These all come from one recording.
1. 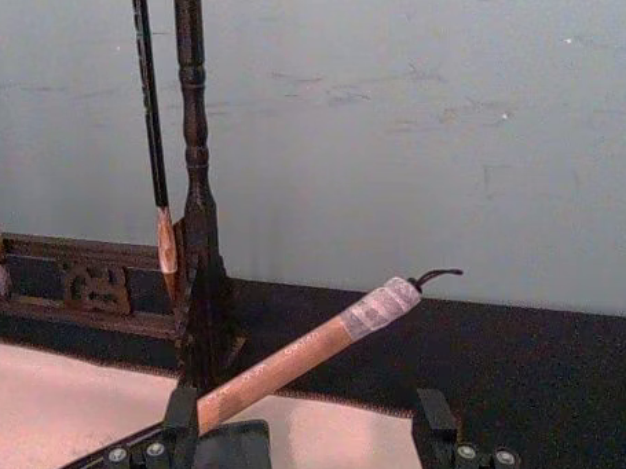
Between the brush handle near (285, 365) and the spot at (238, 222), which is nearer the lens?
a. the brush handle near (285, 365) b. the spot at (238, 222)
a
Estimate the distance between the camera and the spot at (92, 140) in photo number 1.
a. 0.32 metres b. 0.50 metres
b
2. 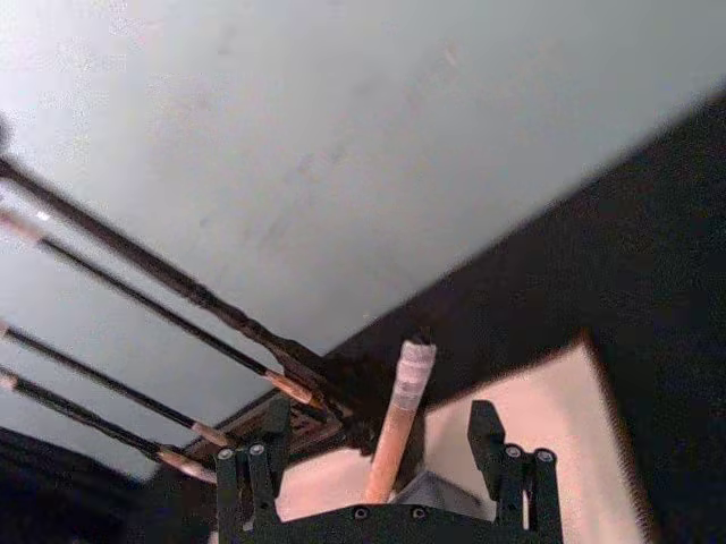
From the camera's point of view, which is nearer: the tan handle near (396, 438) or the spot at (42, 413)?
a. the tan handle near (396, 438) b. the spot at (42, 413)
a
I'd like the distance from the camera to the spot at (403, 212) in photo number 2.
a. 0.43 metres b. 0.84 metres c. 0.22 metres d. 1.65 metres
a
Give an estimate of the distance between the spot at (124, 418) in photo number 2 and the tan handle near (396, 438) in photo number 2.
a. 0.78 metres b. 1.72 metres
a
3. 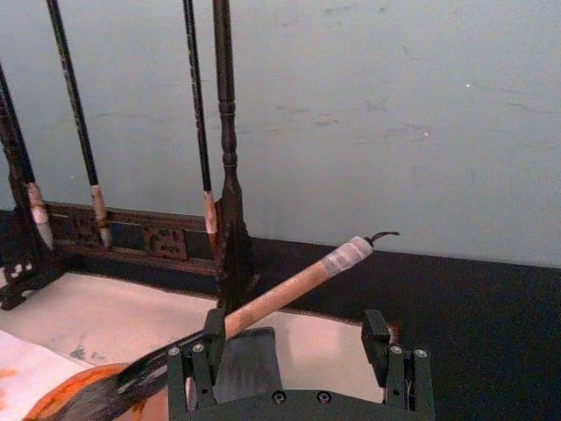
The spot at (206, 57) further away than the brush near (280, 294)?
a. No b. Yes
b
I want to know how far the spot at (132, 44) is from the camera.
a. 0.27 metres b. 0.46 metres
b
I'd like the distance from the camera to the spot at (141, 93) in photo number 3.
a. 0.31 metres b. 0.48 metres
b
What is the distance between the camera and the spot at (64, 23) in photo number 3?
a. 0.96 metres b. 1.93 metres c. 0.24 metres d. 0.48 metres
d
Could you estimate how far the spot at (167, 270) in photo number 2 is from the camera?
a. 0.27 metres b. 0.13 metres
a
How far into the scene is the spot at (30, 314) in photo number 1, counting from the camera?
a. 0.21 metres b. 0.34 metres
b
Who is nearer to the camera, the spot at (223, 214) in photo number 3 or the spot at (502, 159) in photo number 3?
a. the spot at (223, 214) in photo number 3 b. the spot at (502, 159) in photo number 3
a
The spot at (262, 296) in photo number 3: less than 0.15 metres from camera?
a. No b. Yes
a
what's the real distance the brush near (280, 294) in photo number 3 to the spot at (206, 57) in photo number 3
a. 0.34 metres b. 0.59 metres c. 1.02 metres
a
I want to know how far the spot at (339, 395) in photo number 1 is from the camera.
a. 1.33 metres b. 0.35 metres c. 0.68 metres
b
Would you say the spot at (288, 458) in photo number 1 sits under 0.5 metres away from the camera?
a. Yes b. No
a
